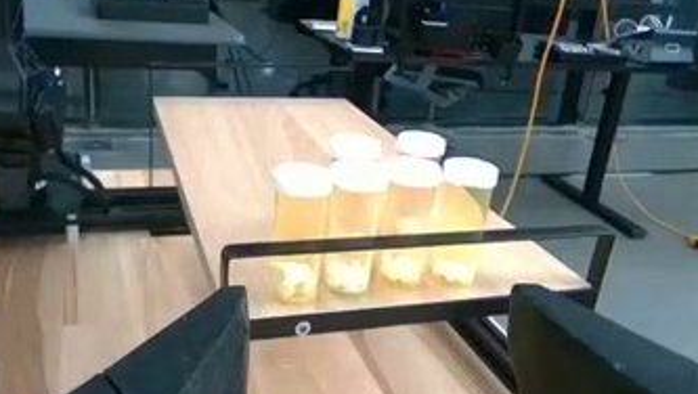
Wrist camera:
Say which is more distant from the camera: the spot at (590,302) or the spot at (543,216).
The spot at (543,216).
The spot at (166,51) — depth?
Approx. 3.3 feet.
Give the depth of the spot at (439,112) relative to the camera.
Approx. 12.6 feet.
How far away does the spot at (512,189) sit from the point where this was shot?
Approx. 11.0 feet.
